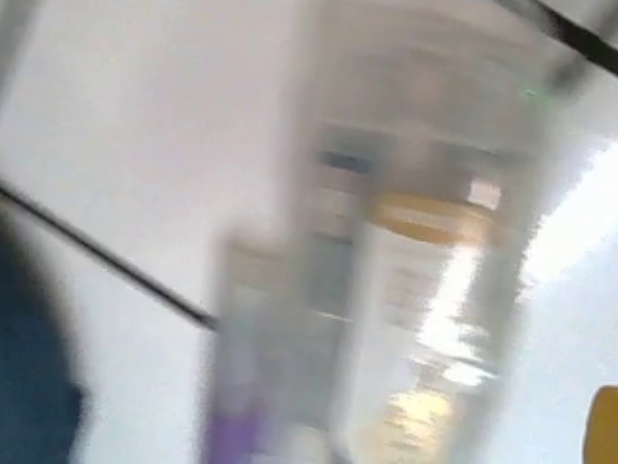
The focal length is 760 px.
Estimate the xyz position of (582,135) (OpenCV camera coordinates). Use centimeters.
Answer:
(5.0, -1.8, 14.4)

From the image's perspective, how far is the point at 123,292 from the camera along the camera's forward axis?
18.6cm

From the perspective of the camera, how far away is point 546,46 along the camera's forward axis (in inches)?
5.41

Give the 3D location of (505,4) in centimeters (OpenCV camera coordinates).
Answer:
(3.5, -4.0, 13.5)

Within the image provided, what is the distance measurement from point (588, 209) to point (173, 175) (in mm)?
85

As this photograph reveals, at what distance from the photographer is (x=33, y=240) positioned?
18.4 centimetres

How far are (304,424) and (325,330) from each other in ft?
0.094

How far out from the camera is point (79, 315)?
0.193m

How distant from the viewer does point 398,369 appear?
0.165 meters

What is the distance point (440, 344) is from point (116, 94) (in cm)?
8.6

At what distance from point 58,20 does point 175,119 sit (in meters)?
0.033

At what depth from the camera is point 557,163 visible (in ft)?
0.485

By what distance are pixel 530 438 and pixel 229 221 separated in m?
0.083

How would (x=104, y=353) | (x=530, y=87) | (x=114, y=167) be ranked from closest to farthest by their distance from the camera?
(x=530, y=87)
(x=114, y=167)
(x=104, y=353)

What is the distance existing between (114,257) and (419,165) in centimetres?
7.8

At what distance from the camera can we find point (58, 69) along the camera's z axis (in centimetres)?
16.0

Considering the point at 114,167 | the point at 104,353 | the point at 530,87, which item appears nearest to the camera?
the point at 530,87

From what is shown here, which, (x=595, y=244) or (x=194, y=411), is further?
(x=194, y=411)

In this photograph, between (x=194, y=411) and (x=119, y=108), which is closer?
(x=119, y=108)

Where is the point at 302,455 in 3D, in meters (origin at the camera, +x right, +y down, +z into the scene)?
(-0.002, 0.055, 0.193)

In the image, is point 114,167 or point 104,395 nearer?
point 114,167

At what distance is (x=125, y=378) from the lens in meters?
0.199

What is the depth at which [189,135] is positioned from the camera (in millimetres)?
161
